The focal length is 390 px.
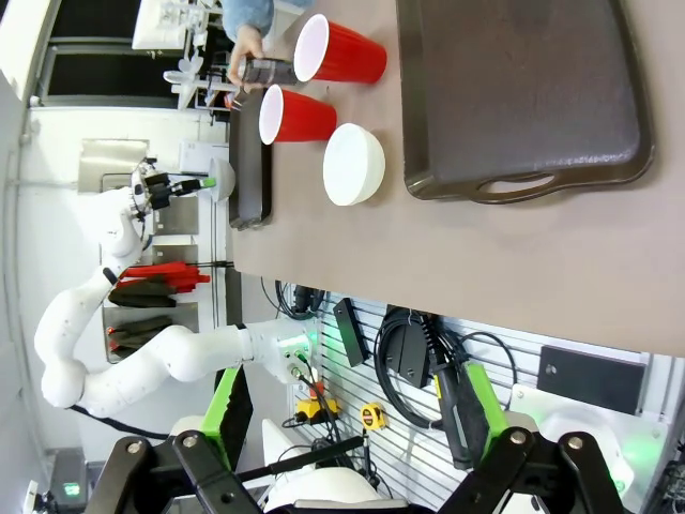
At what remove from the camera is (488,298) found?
38.3cm

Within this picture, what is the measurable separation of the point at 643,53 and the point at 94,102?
4470mm

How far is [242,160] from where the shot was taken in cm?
104.3

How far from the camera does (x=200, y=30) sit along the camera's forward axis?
2.336m

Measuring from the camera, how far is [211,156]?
12.105ft

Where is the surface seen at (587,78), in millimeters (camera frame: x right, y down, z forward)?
(211, -161, 262)

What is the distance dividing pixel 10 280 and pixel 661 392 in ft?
14.659

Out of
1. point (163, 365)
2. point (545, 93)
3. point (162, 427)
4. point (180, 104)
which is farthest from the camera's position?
point (162, 427)

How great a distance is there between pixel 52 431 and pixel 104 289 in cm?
407.3

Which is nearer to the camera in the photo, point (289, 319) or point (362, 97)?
point (362, 97)

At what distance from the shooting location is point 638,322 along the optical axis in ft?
0.811

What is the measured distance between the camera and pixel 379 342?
746 millimetres

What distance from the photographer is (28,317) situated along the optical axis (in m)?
3.109

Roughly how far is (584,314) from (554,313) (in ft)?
0.102

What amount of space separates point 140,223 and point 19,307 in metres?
3.633

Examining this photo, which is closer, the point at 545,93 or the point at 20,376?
the point at 545,93

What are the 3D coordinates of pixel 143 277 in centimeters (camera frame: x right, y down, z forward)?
(-205.2, 13.0, 363.7)

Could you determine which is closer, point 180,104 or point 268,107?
point 268,107

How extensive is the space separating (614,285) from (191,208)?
4.112m

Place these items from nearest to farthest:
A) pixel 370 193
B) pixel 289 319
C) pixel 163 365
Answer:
pixel 370 193 < pixel 163 365 < pixel 289 319

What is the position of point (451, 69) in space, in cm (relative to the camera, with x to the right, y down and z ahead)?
(12.3, -22.4, 39.3)

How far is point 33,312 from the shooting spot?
313.7cm

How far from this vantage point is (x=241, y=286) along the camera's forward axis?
13.996ft
